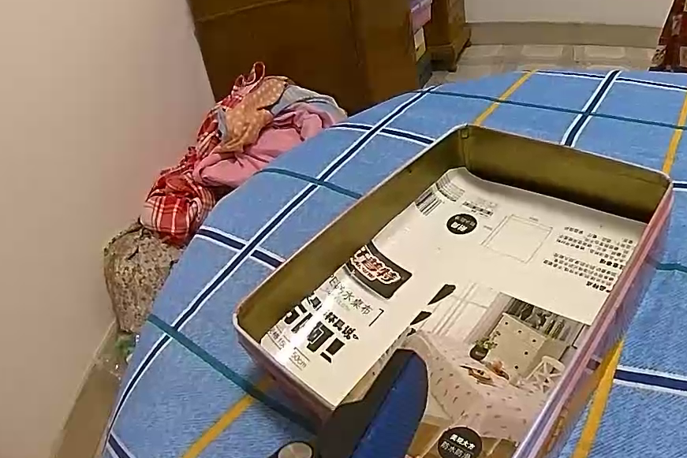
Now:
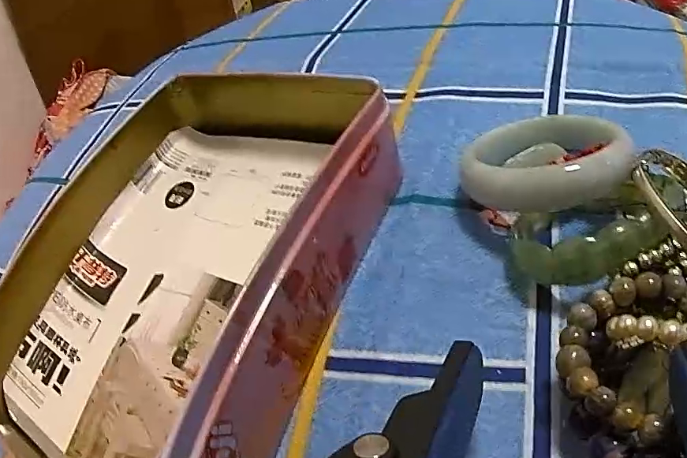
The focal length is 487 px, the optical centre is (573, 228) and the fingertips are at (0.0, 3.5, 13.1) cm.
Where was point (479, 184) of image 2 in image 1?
out of view
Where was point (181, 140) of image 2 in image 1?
[457, 178]
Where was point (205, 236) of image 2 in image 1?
[494, 263]
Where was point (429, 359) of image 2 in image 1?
out of view
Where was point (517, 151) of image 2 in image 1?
out of view
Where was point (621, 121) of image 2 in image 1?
out of view
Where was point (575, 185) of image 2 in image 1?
out of view
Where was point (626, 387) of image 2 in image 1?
out of view
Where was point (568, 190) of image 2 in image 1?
out of view
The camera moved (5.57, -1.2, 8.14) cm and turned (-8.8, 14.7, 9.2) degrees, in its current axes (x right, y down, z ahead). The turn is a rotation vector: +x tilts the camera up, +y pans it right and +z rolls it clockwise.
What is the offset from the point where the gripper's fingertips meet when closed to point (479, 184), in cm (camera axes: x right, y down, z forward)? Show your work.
In image 1: out of view, so can't triangulate
Estimated depth ≈ 18.1 cm
Right of the camera = (x − centre x) × depth / focal length = (479 − 573) × 18.1 / 487 = -3.5 cm
Down from the camera = (y − centre y) × depth / focal length = (184 − 228) × 18.1 / 487 = -1.6 cm
From the fingertips = (right, down, depth) − fingertips = (-3.5, -1.6, 18.1) − (0.0, 3.5, 13.1) = (-3.5, -5.1, 5.0) cm
Between the fingers? no
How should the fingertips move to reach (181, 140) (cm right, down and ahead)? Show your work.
In image 1: (457, 178)
Lens distortion: too large to triangulate
Estimated depth ≈ 20.7 cm
Right of the camera ≈ -22.4 cm
Down from the camera ≈ -5.0 cm
From the fingertips = (right, down, depth) − fingertips = (-22.4, -5.0, 20.7) − (0.0, 3.5, 13.1) = (-22.4, -8.5, 7.6) cm
Between the fingers? no
